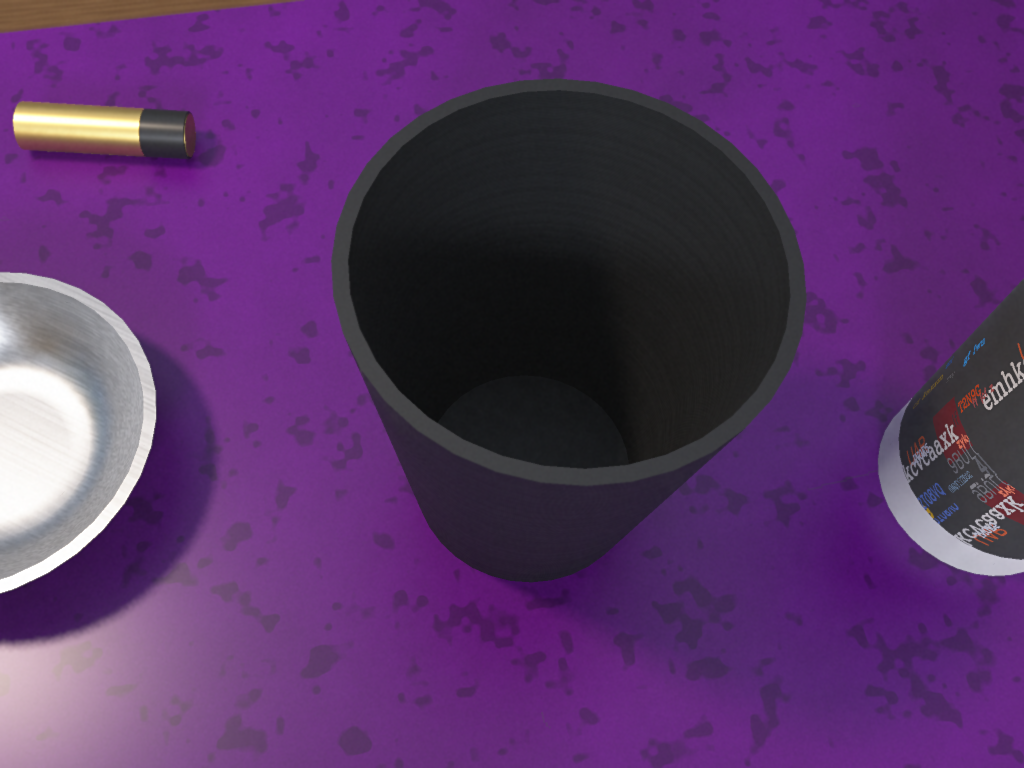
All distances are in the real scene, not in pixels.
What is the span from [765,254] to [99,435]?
0.179m

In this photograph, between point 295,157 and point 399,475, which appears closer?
point 399,475

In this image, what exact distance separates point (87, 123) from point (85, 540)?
0.133 meters

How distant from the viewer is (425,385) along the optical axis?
0.269 meters

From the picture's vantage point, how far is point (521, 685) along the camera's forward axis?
264 mm

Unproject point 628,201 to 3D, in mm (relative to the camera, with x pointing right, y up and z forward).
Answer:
(26, 40, 234)

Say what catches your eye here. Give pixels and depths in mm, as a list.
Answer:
- battery (104, 130): 315 mm

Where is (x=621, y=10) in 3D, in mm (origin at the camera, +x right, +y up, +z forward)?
(38, 129, 367)

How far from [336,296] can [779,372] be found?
79mm

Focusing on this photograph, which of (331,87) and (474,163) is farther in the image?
(331,87)

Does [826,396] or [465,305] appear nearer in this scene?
[465,305]

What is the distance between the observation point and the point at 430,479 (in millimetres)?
209

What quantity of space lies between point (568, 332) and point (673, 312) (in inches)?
1.55

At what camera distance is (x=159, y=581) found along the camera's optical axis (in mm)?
270

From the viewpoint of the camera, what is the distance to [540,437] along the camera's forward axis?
290 mm

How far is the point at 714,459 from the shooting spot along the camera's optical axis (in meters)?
0.295

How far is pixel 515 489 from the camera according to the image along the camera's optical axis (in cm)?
18.4

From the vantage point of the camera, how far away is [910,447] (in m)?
0.276
